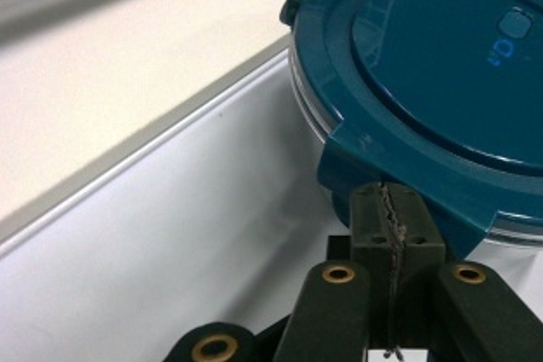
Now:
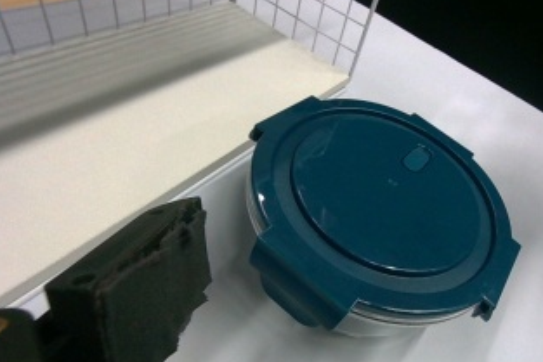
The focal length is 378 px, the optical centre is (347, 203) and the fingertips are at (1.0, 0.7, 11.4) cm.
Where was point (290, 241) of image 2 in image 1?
[377, 139]
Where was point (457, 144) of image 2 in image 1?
out of view
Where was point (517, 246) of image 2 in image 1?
out of view
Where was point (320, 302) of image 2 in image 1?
[441, 219]
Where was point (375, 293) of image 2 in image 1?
[518, 202]
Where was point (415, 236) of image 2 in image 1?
out of view
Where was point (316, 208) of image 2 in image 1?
[400, 90]
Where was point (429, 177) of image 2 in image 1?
[538, 44]
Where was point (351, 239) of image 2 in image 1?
[462, 131]
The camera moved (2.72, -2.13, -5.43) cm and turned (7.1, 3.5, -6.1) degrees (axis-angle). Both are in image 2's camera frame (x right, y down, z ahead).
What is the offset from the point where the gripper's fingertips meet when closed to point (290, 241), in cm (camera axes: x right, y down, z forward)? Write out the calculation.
In image 1: (377, 139)
Lens distortion: small
With the camera's turn undone = (377, 139) rotated by (-7.1, -3.5, 6.1) degrees = (358, 189)
Disparity in x = 358 - 290 = 68 px
Pixels from centre = 358 - 347 = 11 px
Depth = (focal length * move right - pixels from centre * move ahead) / disparity = (378 * 2.72 - 11 * (-5.43)) / 68 = (1028.16 - (-59.73)) / 68 = 1087.89 / 68 = 16.0 cm
Right of the camera = (x - centre x) * depth / focal length = (290 - 347) * 16.0 / 378 = -2.4 cm
Down from the camera = (y - centre y) * depth / focal length = (241 - 203) * 16.0 / 378 = 1.6 cm
Offset = (right, down, depth) - fingertips = (-2.4, 1.6, 16.0) - (1.0, 0.7, 11.4) = (-3.4, 0.9, 4.6) cm
Is that point where the fingertips would close? no
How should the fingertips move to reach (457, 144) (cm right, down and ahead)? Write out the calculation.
In image 1: out of view, so can't triangulate
Depth ≈ 24.6 cm
Right of the camera = (x - centre x) * depth / focal length = (457 - 347) * 24.6 / 378 = 7.2 cm
Down from the camera = (y - centre y) * depth / focal length = (144 - 203) * 24.6 / 378 = -3.8 cm
Offset = (right, down, depth) - fingertips = (7.2, -3.8, 24.6) - (1.0, 0.7, 11.4) = (6.2, -4.5, 13.2) cm
Is that point where the fingertips would close? no
